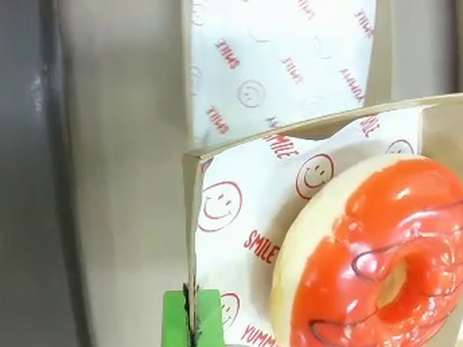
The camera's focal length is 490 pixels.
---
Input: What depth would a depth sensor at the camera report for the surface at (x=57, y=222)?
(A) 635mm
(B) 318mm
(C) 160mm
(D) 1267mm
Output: (B) 318mm
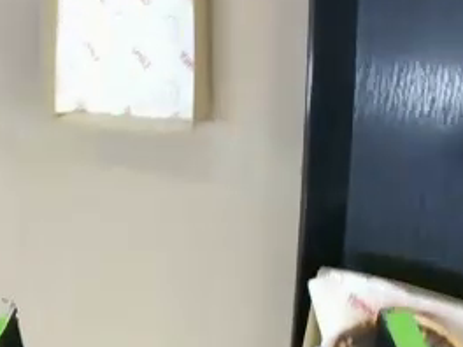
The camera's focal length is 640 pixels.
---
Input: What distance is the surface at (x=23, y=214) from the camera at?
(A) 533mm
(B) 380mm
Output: (A) 533mm
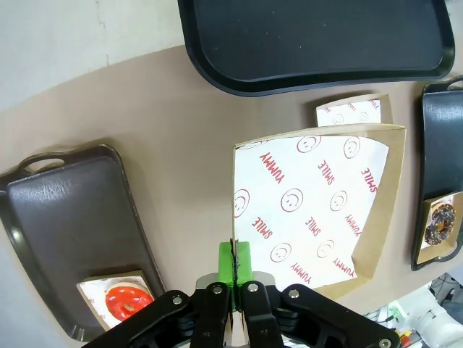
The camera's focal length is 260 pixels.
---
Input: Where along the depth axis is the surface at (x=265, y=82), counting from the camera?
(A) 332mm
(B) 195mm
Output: (A) 332mm
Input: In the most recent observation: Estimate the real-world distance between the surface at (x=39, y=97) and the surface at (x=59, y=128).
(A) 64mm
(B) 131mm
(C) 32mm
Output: (A) 64mm
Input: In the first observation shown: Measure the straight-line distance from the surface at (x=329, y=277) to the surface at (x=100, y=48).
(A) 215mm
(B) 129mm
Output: (A) 215mm
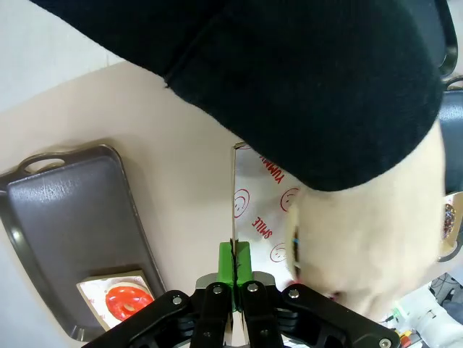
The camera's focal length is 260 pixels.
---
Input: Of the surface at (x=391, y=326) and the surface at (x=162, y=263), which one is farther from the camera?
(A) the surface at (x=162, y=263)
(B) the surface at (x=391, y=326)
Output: (B) the surface at (x=391, y=326)
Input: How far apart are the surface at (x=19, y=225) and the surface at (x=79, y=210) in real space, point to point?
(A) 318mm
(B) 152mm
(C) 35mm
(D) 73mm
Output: (B) 152mm
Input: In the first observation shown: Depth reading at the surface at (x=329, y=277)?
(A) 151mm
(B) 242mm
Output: (A) 151mm
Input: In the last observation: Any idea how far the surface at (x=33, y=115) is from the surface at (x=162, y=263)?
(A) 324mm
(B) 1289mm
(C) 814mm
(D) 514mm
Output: (A) 324mm
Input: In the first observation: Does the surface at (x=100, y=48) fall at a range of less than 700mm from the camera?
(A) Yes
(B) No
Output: (A) Yes
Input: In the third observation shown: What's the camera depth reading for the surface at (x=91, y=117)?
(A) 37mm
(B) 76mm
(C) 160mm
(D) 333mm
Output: (D) 333mm
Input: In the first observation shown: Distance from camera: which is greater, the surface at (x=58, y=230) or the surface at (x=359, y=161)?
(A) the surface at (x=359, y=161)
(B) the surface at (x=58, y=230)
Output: (B) the surface at (x=58, y=230)
